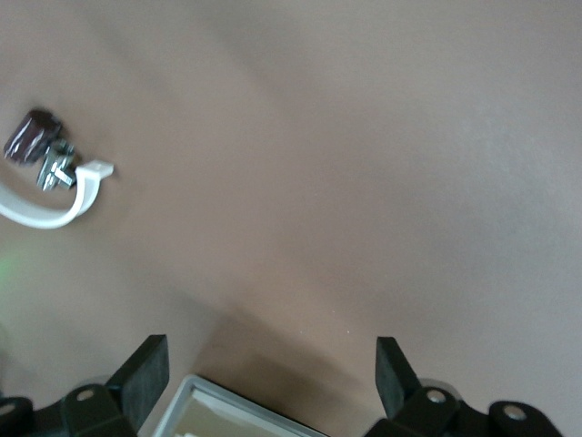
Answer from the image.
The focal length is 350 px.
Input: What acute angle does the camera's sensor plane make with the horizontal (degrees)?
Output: 31
